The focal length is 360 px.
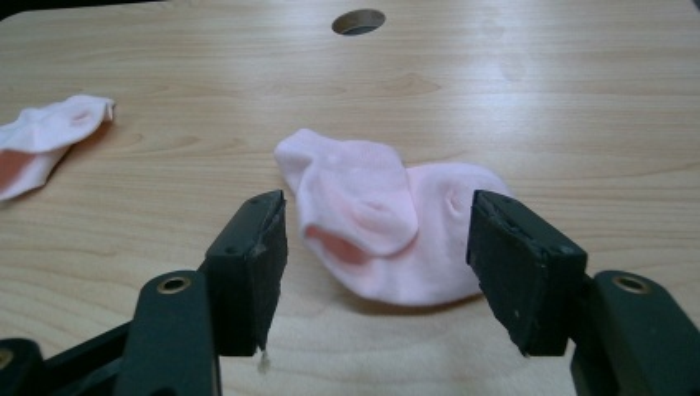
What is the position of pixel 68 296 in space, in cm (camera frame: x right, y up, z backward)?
(-15.0, -5.3, -19.0)

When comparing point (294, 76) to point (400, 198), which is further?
point (294, 76)

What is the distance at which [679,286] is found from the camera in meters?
0.143

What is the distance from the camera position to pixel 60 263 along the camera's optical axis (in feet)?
0.675

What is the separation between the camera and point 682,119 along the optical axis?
195 millimetres

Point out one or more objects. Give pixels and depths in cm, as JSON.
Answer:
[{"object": "pink sock", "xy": [388, 223], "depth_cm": 16.6}]

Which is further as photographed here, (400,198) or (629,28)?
(629,28)

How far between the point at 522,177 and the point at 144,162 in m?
0.244

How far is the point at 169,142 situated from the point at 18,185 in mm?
102

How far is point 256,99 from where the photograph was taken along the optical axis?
276mm

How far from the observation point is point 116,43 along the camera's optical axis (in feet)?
1.294

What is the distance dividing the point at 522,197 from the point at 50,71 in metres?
0.470

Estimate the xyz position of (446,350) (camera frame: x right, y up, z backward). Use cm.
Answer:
(3.9, -6.1, -14.2)

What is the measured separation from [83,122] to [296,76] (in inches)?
6.44

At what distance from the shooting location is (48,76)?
0.372m

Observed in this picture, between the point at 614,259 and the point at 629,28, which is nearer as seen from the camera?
the point at 614,259

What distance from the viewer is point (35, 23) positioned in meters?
0.480

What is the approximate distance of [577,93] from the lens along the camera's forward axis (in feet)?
0.728
